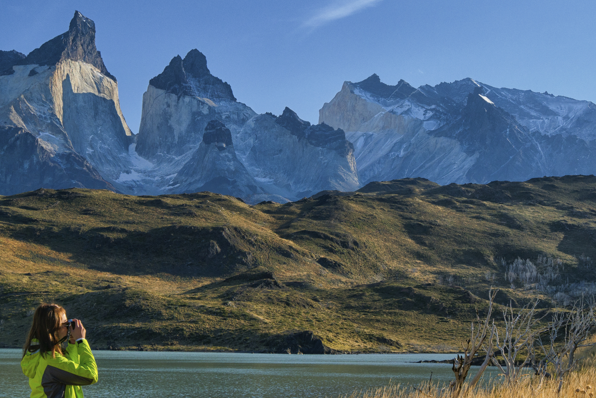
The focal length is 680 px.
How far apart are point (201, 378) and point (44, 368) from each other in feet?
176

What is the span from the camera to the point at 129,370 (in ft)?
218

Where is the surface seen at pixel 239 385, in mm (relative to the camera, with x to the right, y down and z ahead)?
(-4217, 13867, 51359)

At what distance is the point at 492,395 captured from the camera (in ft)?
26.8

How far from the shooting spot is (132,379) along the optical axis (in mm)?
55331

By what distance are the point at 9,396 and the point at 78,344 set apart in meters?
41.9

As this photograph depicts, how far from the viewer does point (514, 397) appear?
6998 millimetres

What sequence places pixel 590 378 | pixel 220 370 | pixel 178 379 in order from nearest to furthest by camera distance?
pixel 590 378 < pixel 178 379 < pixel 220 370

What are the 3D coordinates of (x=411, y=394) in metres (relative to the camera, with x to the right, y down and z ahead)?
(1.86, 3.19, 10.86)

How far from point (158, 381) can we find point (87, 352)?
163ft

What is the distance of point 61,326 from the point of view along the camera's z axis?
5975mm

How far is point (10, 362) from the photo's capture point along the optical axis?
7766 cm

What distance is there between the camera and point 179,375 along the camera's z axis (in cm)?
6039

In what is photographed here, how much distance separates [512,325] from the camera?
13.3 metres

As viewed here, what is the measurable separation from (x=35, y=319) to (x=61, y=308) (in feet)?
1.60

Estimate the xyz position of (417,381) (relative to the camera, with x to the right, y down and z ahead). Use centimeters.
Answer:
(999, 1509, 5530)

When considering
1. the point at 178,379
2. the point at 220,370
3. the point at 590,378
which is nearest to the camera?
the point at 590,378

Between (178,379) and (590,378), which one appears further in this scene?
(178,379)

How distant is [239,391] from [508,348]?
3559cm

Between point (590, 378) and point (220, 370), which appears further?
point (220, 370)

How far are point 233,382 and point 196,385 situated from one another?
4.03 meters

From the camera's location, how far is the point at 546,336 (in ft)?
209
